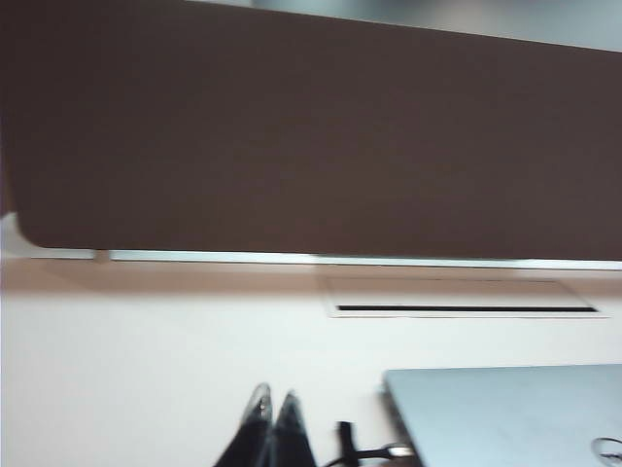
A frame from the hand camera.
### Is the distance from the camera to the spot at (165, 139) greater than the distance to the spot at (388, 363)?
yes

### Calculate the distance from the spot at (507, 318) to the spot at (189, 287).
16.6 inches

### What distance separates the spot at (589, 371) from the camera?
17.7 inches

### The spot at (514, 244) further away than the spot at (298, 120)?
yes

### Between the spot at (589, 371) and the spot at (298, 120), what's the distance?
17.1 inches

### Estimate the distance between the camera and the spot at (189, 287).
23.0 inches

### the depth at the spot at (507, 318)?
22.9 inches

